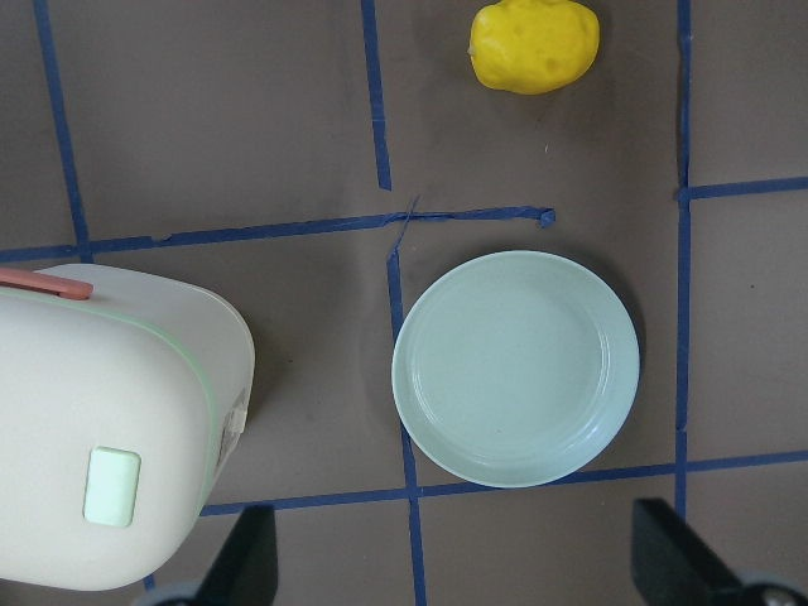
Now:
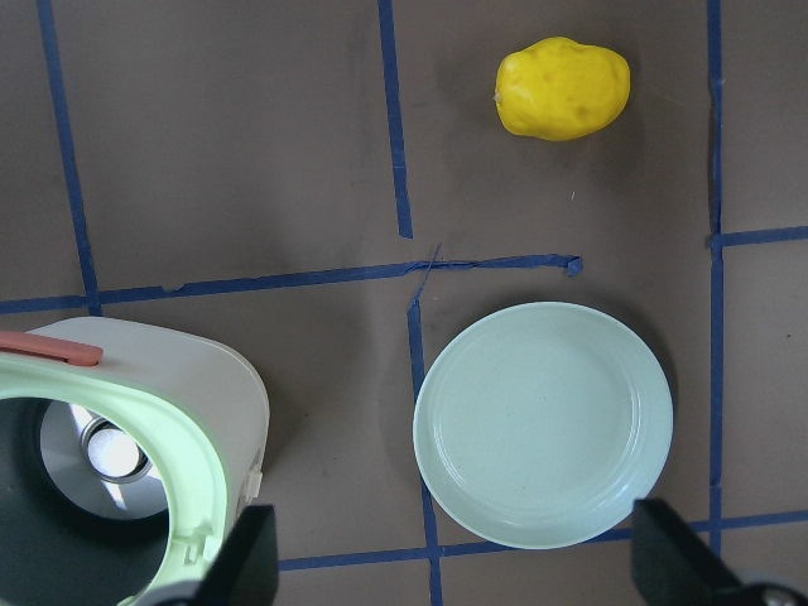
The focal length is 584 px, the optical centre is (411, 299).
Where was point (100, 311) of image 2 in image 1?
[91, 259]
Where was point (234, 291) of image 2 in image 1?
[220, 241]
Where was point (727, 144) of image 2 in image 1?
[695, 99]
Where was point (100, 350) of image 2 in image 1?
[90, 286]
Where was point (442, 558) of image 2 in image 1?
[421, 498]
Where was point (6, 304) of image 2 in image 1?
[1, 254]
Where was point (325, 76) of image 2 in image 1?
[305, 30]
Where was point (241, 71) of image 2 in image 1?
[225, 25]
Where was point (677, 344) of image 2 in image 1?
[645, 293]
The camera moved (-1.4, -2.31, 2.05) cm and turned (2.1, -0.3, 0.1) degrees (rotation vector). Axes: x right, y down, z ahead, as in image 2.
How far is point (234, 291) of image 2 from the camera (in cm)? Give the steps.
In image 1: (220, 241)
Lens distortion: small
With the camera's turn undone = (220, 241) rotated by (-2.1, 0.3, -0.1) degrees = (224, 263)
Disparity in y = 263 - 291 = -28 px
Pixels from centre = 263 - 299 = -36 px
Depth = (focal length * move down - pixels from centre * move ahead) / disparity = (584 * (-2.31) - (-36) * 2.05) / (-28) = (-1349.04 - (-73.8)) / (-28) = -1275.24 / (-28) = 45.5 cm
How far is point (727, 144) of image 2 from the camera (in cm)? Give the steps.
In image 1: (695, 99)
Lens distortion: small
With the camera's turn undone = (695, 99) rotated by (-2.1, 0.3, -0.1) degrees = (695, 122)
Disparity in x = 695 - 727 = -32 px
Pixels from centre = 695 - 411 = 284 px
Depth = (focal length * move right - pixels from centre * move ahead) / disparity = (584 * (-1.4) - 284 * 2.05) / (-32) = (-817.6 - 582.2) / (-32) = -1399.8 / (-32) = 43.7 cm
